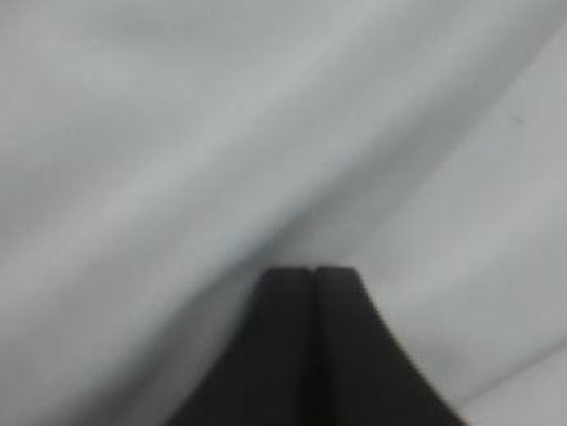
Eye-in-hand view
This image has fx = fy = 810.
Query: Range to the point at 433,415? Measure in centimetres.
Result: 8.1
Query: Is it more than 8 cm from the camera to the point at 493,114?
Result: yes
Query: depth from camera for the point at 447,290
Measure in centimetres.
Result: 13.6
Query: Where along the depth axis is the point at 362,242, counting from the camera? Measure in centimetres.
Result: 13.5
